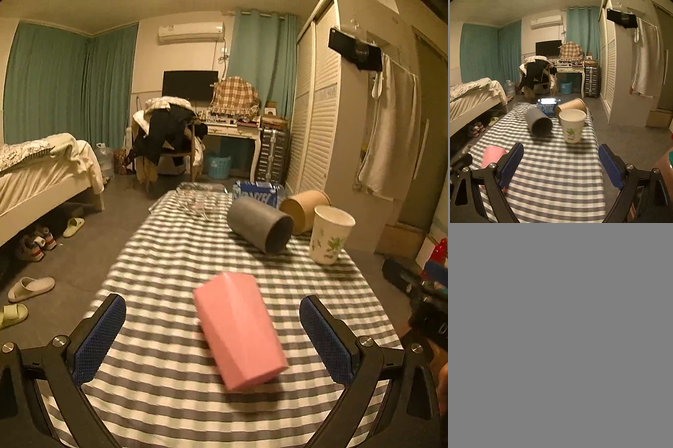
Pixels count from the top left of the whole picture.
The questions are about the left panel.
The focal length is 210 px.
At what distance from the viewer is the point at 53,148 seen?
882 mm

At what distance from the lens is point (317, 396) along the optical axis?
134 millimetres

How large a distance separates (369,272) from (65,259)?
191.8 centimetres

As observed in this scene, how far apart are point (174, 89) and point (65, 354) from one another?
9.942ft

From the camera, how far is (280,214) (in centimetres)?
31.1

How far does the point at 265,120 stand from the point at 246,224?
2.304 metres

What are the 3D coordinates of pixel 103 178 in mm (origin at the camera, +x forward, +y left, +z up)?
(2156, 1394, 545)

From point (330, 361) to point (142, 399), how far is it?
15.1 centimetres

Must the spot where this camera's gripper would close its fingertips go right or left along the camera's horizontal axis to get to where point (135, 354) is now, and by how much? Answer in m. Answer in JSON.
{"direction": "left", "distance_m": 0.075}

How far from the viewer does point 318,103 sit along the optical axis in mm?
1526

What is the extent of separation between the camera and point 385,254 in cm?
139.0

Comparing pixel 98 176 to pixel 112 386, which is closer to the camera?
pixel 112 386

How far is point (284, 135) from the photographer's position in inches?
86.11

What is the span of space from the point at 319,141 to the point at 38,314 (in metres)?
2.118

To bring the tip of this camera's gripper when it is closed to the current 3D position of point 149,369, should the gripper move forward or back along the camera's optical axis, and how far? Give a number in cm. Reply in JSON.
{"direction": "forward", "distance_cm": 2.2}

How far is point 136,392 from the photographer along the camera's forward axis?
125 millimetres

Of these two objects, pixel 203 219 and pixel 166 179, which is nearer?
pixel 203 219

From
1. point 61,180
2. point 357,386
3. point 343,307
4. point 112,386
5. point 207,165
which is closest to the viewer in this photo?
point 357,386

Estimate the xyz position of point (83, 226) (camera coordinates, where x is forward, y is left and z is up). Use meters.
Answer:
(1.307, 1.024, -0.006)

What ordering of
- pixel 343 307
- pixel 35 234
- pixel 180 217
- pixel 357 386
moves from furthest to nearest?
pixel 35 234, pixel 180 217, pixel 343 307, pixel 357 386

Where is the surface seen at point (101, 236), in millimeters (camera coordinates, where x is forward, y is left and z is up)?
(1232, 808, -75)

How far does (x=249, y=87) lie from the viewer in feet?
7.395

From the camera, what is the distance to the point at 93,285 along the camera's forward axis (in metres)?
0.851

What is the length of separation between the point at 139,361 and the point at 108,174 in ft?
9.111

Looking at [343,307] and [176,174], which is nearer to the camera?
[343,307]

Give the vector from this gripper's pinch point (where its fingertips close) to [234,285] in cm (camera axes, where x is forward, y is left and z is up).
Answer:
(4.7, -1.6, -1.0)

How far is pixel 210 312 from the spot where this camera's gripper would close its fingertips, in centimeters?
5.2
